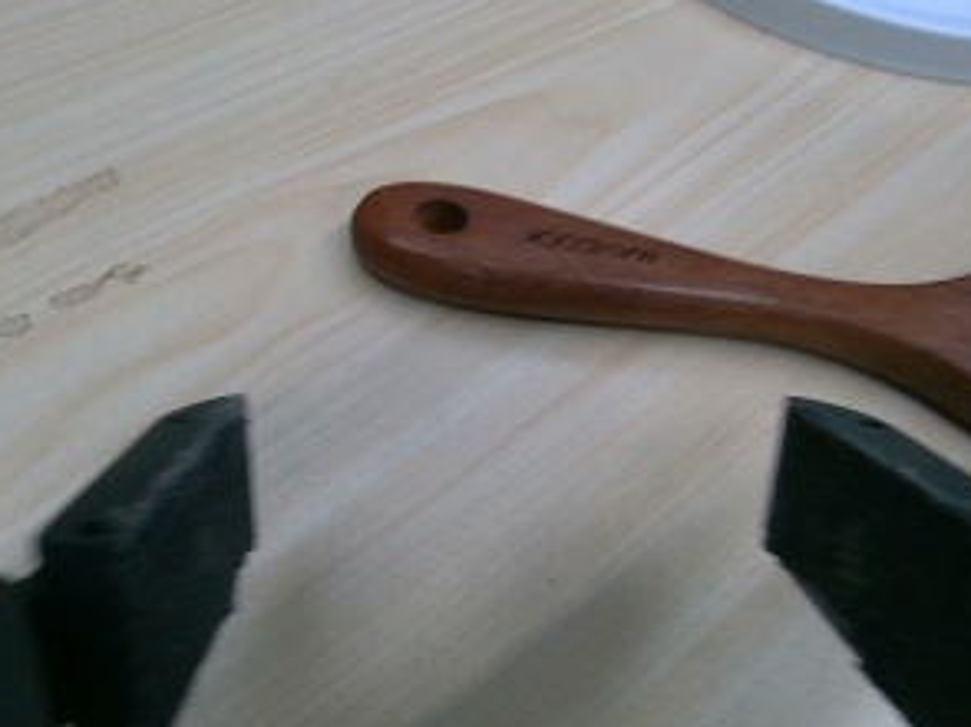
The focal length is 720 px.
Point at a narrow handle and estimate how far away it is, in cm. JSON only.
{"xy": [487, 252], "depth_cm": 13.2}
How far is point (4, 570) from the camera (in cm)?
11.3
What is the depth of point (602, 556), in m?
0.12
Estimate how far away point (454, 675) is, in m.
0.11
